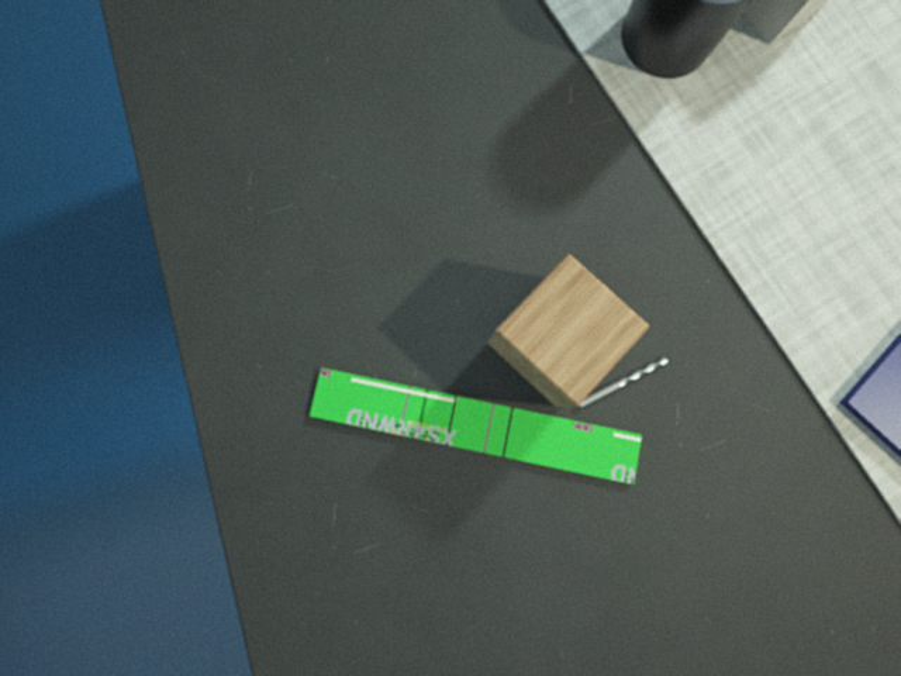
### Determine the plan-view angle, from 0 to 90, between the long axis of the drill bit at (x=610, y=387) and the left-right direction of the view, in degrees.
Approx. 27 degrees.

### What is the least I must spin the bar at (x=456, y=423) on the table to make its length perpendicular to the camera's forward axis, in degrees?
Approx. 12 degrees.

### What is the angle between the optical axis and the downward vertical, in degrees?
Approx. 7 degrees.

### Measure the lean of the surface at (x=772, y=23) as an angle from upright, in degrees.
Approx. 0 degrees.

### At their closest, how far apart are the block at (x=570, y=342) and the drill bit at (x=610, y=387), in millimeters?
Approx. 7 mm.

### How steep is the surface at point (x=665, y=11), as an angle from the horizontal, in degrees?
Approx. 90 degrees.

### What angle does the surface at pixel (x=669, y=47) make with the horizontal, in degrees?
Approx. 89 degrees.

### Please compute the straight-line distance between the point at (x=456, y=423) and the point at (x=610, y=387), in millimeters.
Approx. 79 mm.

